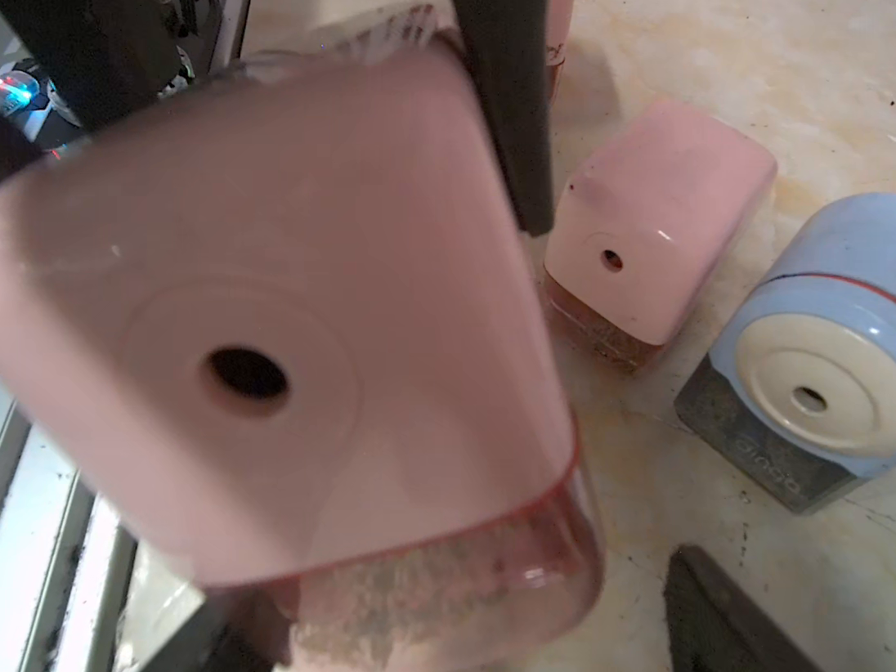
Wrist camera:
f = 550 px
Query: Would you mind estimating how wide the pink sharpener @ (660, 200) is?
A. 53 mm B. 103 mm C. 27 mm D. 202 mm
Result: A.
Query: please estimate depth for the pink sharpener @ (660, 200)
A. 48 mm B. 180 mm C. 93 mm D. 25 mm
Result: B.
